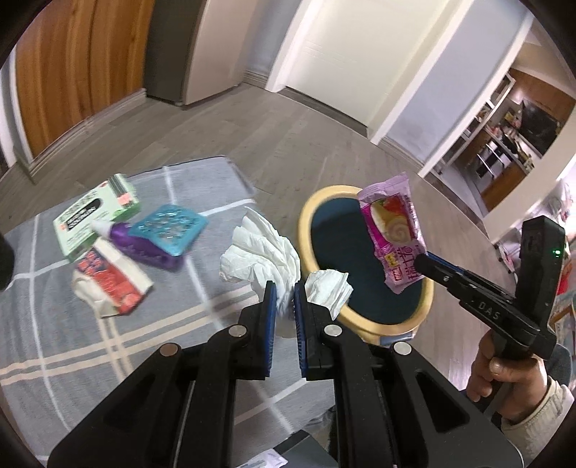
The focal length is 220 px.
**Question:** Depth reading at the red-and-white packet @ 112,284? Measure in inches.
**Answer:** In camera coordinates, the red-and-white packet @ 112,284 has a depth of 7.0 in.

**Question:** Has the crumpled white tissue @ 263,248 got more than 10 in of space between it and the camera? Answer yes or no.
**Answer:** no

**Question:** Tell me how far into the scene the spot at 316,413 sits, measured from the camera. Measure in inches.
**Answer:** The spot at 316,413 is at a depth of 7.4 in.

